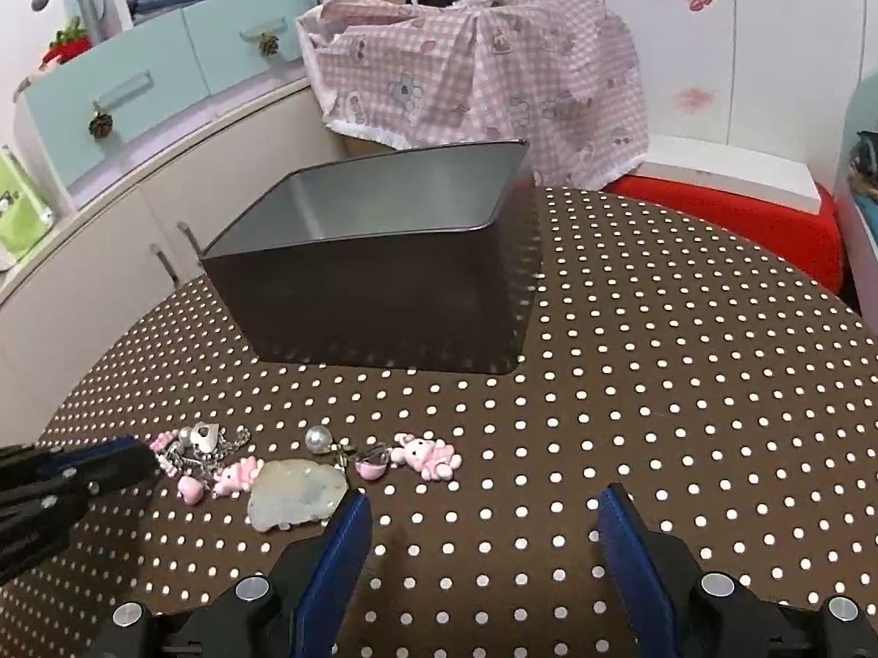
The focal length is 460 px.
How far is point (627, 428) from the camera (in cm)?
16.1
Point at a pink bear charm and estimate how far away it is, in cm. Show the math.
Position in the image: (436, 462)
Edges: (390, 453), (460, 464)
Size in pixels = sqrt((460 - 390)^2 + (464 - 453)^2) = 71 px
True size: about 2.6 cm
Distance from the camera = focal length * true size / size in pixels = 460 * 2.6 / 71 = 16.8 cm
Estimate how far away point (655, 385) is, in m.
0.172
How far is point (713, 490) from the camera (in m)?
0.139
